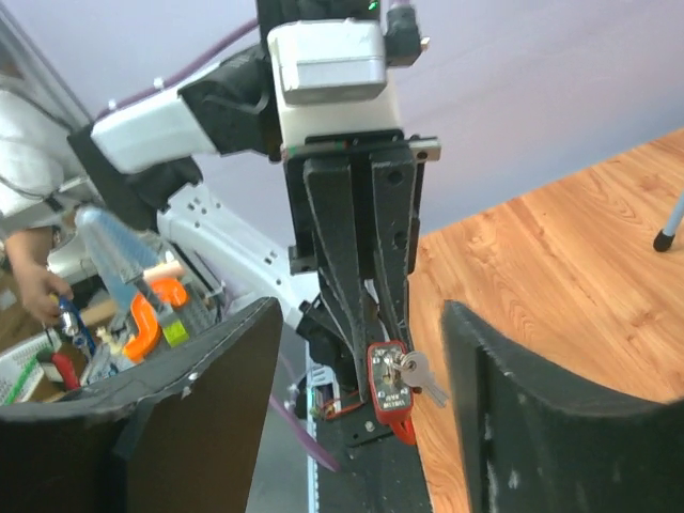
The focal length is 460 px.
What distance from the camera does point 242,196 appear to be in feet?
2.559

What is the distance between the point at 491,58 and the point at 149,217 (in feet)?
1.751

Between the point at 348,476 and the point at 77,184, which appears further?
the point at 77,184

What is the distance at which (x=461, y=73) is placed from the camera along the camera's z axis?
691 mm

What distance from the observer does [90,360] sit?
93.5cm

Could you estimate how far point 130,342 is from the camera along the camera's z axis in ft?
2.656

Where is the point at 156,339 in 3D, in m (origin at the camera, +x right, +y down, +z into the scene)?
(-0.314, 0.141, 0.809)

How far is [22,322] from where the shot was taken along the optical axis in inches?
113.80

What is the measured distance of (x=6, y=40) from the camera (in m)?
0.625

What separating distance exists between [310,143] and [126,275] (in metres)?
0.698

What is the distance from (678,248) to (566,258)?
0.130 m

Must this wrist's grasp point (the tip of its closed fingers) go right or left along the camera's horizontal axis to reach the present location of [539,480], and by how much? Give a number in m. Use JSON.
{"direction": "right", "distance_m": 0.019}

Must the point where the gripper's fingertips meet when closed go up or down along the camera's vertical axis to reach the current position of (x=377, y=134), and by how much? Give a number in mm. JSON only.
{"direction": "up", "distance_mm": 77}

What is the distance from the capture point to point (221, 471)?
0.309 ft

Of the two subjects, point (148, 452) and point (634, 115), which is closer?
point (148, 452)

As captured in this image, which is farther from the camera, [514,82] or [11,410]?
[514,82]

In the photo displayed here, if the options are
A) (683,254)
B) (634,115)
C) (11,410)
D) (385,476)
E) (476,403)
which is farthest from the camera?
(634,115)

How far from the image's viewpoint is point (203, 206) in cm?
52.3

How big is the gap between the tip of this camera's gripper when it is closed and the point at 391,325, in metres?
0.085

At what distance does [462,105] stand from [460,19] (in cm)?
12.4

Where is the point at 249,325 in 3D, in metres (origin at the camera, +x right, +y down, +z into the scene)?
(-0.023, 0.017, 0.117)

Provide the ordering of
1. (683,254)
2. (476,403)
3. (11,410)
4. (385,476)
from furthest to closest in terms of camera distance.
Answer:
(683,254)
(385,476)
(476,403)
(11,410)

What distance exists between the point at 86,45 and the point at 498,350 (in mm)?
731

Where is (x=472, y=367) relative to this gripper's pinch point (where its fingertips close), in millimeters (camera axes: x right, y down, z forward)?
(22, 7, -52)

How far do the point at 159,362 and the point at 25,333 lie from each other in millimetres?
3362

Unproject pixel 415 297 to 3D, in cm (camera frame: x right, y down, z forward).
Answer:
(10.9, 6.1, 67.2)

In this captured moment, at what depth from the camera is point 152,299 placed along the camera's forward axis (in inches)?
31.93
